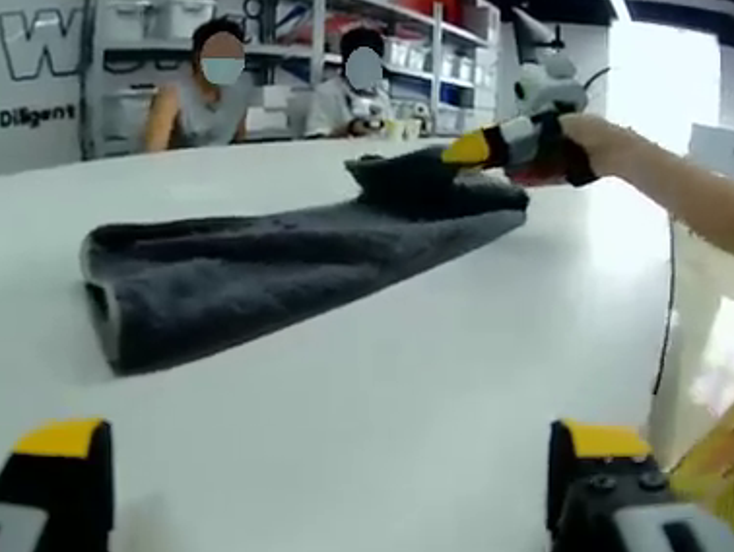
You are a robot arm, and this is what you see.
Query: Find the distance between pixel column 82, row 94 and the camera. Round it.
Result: That's 211 cm.
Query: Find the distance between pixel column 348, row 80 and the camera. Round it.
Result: That's 203 cm.
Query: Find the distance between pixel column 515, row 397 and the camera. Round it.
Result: That's 20 cm.
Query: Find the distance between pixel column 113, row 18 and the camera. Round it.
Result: That's 166 cm.
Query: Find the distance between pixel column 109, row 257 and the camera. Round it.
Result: That's 26 cm.
